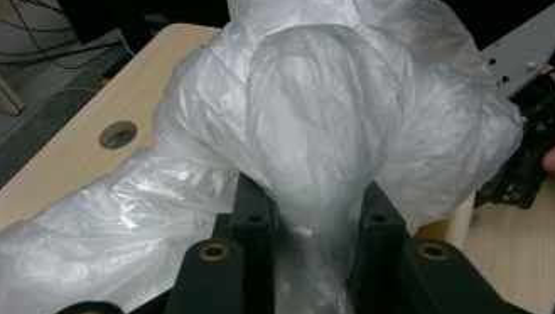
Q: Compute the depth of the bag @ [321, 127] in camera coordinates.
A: 8.9cm
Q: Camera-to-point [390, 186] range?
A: 10.9cm
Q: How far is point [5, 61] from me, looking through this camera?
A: 183.1cm
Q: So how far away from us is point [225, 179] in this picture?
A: 13.1cm
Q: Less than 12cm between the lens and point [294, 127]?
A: yes
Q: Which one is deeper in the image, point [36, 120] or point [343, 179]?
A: point [36, 120]
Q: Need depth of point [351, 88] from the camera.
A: 9.2cm
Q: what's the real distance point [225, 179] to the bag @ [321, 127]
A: 5.4cm
